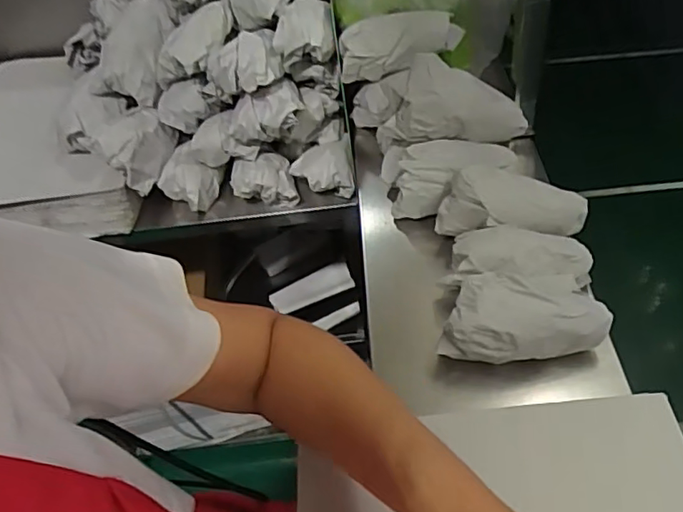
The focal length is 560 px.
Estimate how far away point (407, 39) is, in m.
0.710
